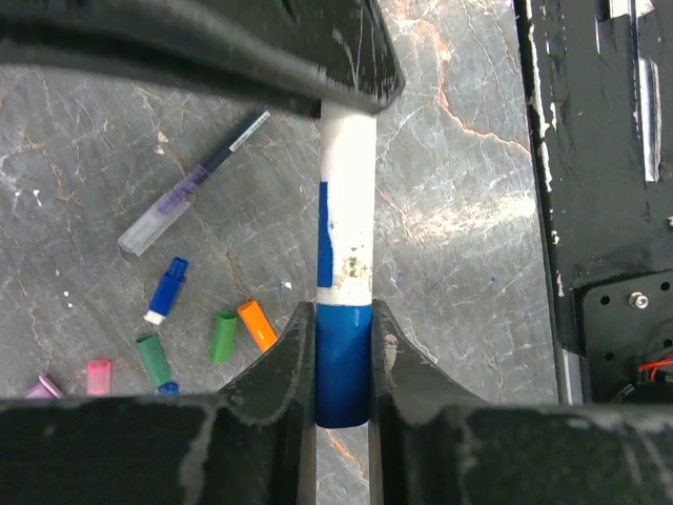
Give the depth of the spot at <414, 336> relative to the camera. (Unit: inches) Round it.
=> ~11 in.
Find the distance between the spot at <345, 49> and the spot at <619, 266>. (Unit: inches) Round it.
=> ~10 in.
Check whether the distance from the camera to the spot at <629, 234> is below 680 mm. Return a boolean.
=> True
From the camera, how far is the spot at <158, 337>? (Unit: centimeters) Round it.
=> ~28 cm.
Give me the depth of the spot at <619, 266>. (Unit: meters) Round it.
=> ~0.28 m.
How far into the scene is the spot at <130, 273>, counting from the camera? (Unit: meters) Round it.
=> ~0.27 m.
